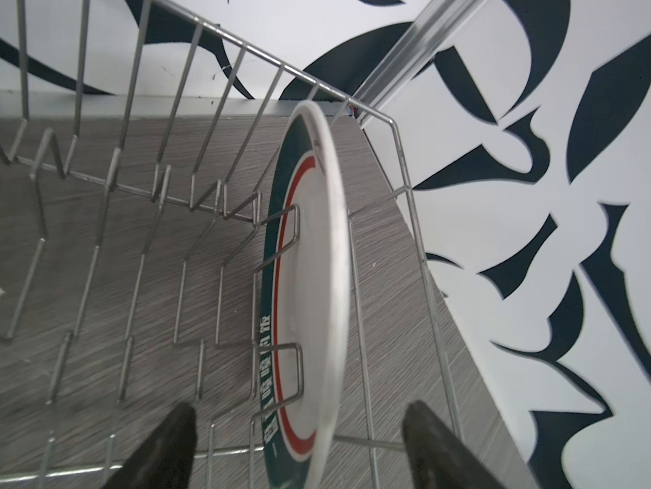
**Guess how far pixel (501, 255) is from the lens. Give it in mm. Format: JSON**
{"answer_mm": 411}

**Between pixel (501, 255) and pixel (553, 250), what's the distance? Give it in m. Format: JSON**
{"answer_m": 0.054}

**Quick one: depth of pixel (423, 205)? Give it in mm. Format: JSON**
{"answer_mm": 469}

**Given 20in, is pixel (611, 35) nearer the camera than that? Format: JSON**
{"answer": true}

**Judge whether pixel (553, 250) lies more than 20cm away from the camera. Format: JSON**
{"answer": true}

